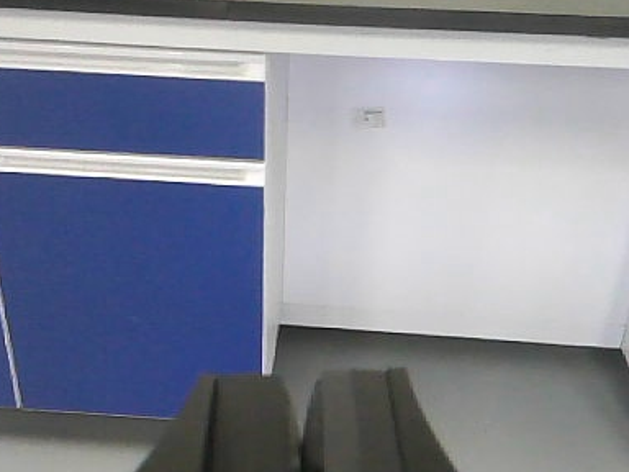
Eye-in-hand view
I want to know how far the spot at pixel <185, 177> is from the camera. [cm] 106.8
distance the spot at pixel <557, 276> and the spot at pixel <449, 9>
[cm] 71.9
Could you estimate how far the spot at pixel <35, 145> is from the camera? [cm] 105.6
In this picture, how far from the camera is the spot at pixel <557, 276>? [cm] 149.8
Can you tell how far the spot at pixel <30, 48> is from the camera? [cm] 99.2
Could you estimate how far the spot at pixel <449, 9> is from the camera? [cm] 93.2
